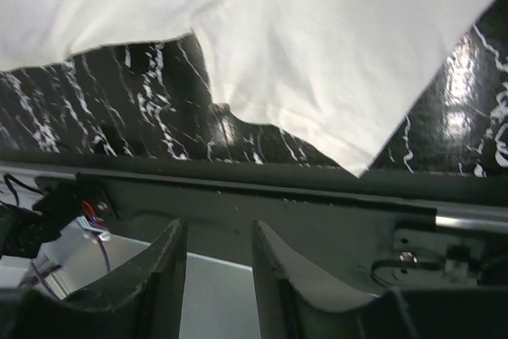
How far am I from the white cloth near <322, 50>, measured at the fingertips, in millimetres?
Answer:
Around 186 mm.
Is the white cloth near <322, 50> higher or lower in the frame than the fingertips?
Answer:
Higher.
